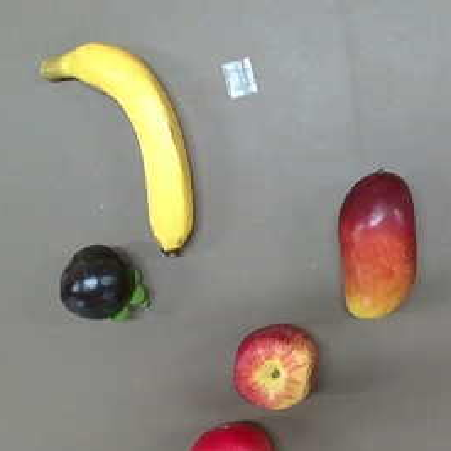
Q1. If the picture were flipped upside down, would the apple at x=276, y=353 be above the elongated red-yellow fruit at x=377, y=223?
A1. Yes.

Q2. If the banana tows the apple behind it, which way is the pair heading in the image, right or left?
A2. Left.

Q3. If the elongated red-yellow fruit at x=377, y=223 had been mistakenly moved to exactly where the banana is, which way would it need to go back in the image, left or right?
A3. Right.

